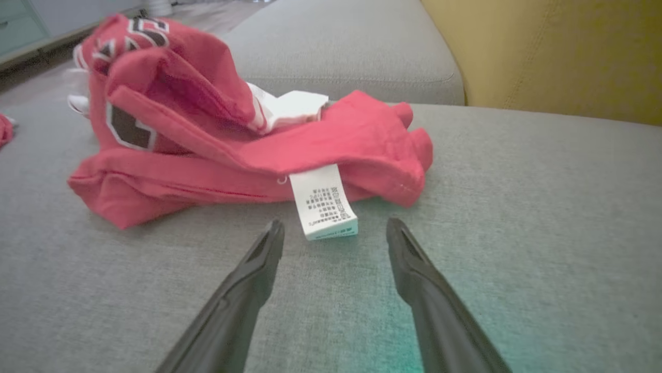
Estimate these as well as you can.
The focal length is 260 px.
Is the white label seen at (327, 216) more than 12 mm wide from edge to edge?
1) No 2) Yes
2
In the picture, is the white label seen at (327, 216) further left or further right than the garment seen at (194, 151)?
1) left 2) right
2
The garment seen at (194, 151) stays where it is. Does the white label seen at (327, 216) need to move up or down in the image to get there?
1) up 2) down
1
